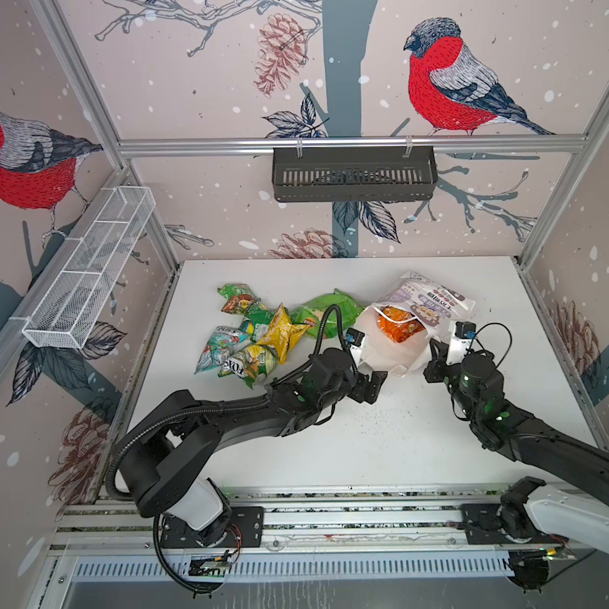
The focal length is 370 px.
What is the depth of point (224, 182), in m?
1.058
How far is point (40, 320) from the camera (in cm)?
66.8
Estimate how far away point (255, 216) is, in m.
1.137
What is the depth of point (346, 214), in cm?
114.2
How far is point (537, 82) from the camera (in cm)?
85.3
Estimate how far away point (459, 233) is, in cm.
120.2
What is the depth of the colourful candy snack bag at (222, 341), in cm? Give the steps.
Edges: (197, 365), (248, 317)
Physical span ≈ 18.1 cm
Span in pixels = sqrt((248 - 197)^2 + (365 - 317)^2) = 70 px
Distance from the camera = focal length * physical span / span in pixels = 370 * 18.1 / 70 = 95.7 cm
